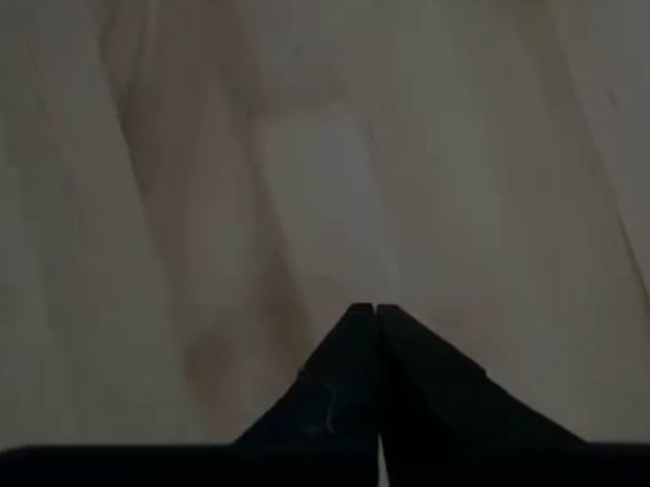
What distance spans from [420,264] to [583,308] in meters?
0.07

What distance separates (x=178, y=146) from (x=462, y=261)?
0.401 feet

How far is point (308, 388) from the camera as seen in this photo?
0.228ft

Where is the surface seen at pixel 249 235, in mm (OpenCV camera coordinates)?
(-30, -3, 216)

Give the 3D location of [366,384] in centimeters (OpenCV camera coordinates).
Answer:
(0.5, 1.8, 7.1)

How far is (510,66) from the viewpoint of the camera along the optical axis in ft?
0.74

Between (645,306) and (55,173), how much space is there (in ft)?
0.79

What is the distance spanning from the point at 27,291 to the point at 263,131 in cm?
11.2

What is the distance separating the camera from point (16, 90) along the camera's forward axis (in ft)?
0.72

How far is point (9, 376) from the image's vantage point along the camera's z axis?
0.689 ft

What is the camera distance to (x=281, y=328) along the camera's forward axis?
21.3 cm

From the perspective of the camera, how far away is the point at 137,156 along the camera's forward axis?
219 millimetres

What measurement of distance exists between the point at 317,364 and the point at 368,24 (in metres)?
0.18

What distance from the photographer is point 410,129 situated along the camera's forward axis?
8.71 inches

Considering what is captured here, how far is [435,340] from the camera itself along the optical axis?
0.09 meters

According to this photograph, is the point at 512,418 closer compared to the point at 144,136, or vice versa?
the point at 512,418

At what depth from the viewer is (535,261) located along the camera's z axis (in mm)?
217

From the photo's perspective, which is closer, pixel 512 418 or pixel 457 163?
pixel 512 418

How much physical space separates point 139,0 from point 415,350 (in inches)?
8.12

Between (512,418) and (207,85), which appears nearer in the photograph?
(512,418)

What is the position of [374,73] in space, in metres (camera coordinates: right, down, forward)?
(0.020, -0.070, 0.223)
